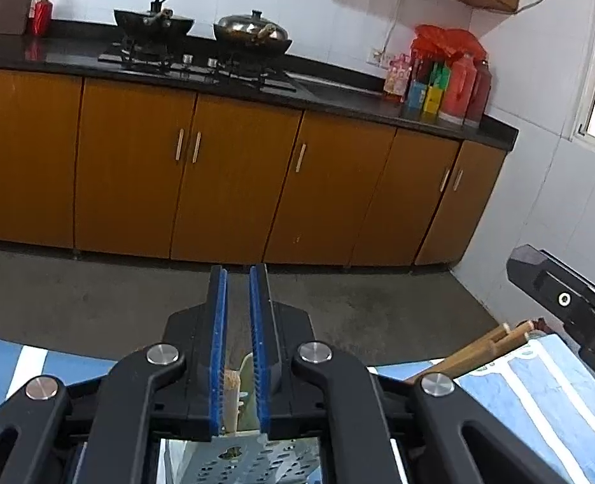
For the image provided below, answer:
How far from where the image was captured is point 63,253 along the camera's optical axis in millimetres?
1381

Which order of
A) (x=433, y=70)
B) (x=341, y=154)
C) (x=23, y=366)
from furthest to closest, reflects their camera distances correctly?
(x=433, y=70)
(x=341, y=154)
(x=23, y=366)

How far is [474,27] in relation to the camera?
194.1 centimetres

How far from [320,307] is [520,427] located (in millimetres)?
1190

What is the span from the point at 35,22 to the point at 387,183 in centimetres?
168.2

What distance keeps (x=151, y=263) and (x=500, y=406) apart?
4.541 feet

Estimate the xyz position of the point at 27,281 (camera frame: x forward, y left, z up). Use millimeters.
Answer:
(1187, 965, -181)

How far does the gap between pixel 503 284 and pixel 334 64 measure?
1433 millimetres

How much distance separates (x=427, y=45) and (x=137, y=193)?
1620mm

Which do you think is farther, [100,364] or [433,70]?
[433,70]

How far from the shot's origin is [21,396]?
0.06m

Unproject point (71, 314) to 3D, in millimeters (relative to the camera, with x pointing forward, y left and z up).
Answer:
(1161, 746, -272)

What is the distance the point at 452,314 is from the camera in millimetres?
1826

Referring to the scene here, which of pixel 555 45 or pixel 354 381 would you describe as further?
pixel 555 45

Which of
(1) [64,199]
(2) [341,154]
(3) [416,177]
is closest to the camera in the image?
(1) [64,199]

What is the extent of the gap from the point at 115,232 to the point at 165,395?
1.45 meters

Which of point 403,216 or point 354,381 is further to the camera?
point 403,216

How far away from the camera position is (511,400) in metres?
0.50

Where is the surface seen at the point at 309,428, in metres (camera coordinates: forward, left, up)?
(0.070, -0.003, -0.036)

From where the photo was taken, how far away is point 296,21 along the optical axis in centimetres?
167.1

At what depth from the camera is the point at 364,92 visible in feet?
6.28

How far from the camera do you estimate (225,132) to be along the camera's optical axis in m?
1.29

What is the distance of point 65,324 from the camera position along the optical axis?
3.641ft
